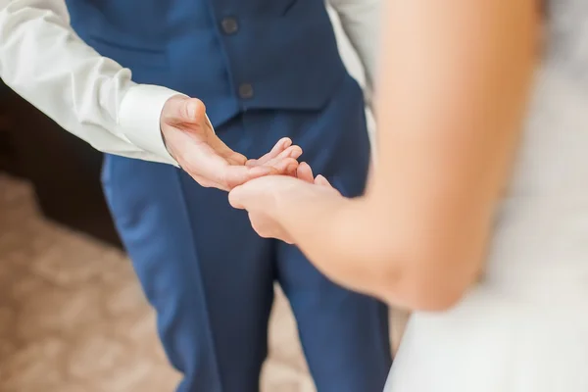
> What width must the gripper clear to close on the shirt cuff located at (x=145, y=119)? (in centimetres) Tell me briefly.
Maybe 8.0 centimeters.
